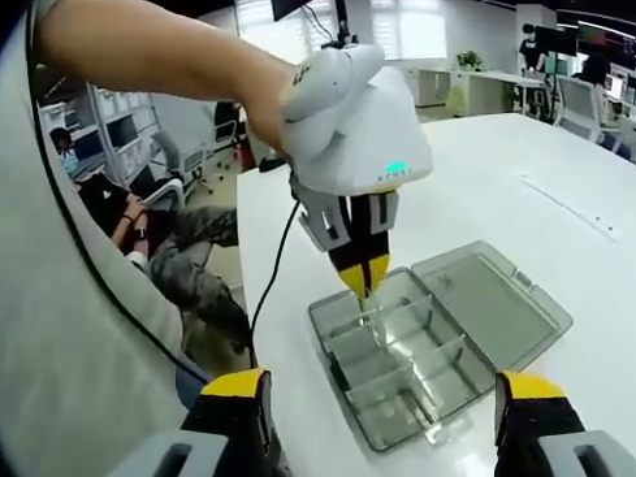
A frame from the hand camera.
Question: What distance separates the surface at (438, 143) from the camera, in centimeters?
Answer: roughly 69.5 cm

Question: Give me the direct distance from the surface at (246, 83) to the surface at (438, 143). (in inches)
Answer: roughly 26.2 in

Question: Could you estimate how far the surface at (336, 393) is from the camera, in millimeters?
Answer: roughly 238 mm

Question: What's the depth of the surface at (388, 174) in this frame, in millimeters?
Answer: roughly 122 mm

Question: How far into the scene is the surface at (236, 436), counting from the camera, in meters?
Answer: roughly 0.064 m

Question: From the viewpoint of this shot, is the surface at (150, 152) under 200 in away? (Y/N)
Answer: Y

